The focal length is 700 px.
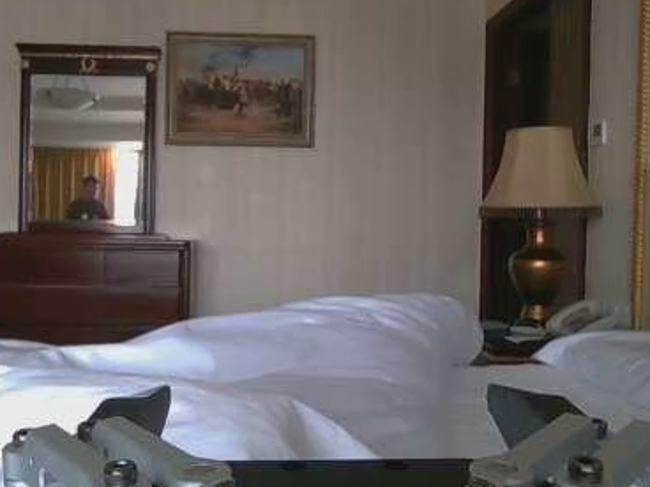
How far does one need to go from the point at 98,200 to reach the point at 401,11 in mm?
1896

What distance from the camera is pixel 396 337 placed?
104.7 cm

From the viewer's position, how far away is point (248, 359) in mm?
762

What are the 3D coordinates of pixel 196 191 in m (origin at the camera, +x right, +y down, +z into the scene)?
(-0.677, -0.274, 3.654)

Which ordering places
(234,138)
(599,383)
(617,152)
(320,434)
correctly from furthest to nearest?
(234,138) → (617,152) → (599,383) → (320,434)

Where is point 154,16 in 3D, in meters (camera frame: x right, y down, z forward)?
(-0.895, -1.189, 3.611)

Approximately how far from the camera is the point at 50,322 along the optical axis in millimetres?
3125

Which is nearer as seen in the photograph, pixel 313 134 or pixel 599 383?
pixel 599 383

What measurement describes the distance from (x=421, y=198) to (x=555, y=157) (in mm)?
1352

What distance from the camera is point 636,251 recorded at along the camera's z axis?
2.31 metres

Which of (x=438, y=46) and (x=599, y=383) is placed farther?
(x=438, y=46)

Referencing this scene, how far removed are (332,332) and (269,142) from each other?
2871 millimetres

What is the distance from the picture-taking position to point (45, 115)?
11.545 ft

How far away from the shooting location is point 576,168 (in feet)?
8.21

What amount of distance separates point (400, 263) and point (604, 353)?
2116mm

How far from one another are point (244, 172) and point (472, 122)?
125.8 cm

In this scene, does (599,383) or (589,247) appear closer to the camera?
(599,383)

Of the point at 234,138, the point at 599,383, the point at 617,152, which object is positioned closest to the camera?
the point at 599,383

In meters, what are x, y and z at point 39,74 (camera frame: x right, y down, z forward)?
(-1.466, -0.866, 3.509)

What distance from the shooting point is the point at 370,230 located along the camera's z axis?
12.344 ft

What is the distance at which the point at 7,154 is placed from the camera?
3.54 metres

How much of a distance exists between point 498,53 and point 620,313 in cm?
175.0

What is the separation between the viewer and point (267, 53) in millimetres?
3674
